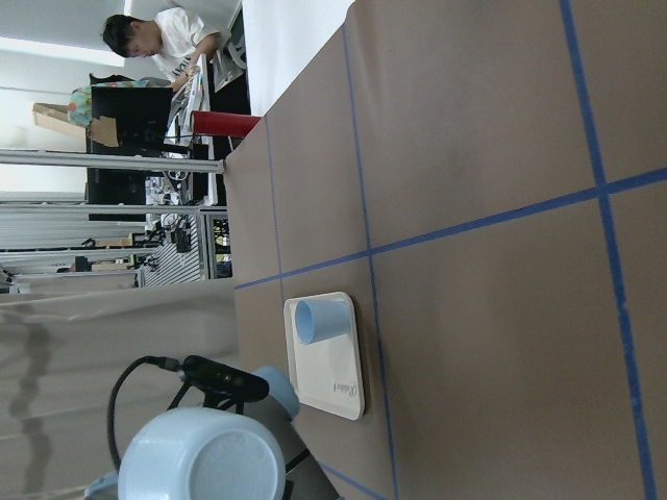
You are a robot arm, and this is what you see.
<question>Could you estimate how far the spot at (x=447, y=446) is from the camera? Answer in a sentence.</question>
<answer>The range from the camera to the spot at (x=447, y=446) is 24.7 in.</answer>
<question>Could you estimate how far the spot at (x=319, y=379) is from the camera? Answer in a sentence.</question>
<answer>The range from the camera to the spot at (x=319, y=379) is 37.8 in.</answer>
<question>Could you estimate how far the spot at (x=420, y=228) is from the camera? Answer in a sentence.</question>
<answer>The range from the camera to the spot at (x=420, y=228) is 26.0 in.</answer>
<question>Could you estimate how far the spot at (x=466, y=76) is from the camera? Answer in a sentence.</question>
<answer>The range from the camera to the spot at (x=466, y=76) is 22.6 in.</answer>
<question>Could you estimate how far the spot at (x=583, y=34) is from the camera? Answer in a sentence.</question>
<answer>The range from the camera to the spot at (x=583, y=34) is 17.3 in.</answer>
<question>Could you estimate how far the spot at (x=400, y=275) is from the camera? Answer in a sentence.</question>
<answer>The range from the camera to the spot at (x=400, y=275) is 27.8 in.</answer>
